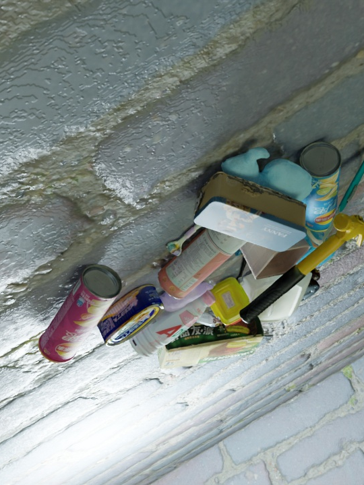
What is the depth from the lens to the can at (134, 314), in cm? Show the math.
Edge pixels: (102, 336), (158, 292)
Actual size across the line of sight ≈ 13.8 cm
Size in pixels = √((158 - 102)² + (336 - 292)²) = 71 px
Focal length ≈ 620 px
Distance from the camera = focal length × actual size / size in pixels = 620 × 13.8 / 71 = 120.5 cm
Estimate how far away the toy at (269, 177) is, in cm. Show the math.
Edge pixels: (225, 160), (311, 192)
Actual size across the line of sight ≈ 14.7 cm
Size in pixels = √((311 - 225)² + (192 - 160)²) = 92 px
Distance from the camera = focal length × actual size / size in pixels = 620 × 14.7 / 92 = 99.1 cm
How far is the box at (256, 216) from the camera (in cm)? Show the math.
Edge pixels: (198, 198), (305, 233)
Actual size across the line of sight ≈ 17.8 cm
Size in pixels = √((305 - 198)² + (233 - 198)²) = 113 px
Distance from the camera = focal length × actual size / size in pixels = 620 × 17.8 / 113 = 97.7 cm
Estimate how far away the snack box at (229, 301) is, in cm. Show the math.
Edge pixels: (216, 283), (240, 321)
Actual size across the line of sight ≈ 9.7 cm
Size in pixels = √((240 - 216)² + (321 - 283)²) = 45 px
Distance from the camera = focal length × actual size / size in pixels = 620 × 9.7 / 45 = 133.6 cm
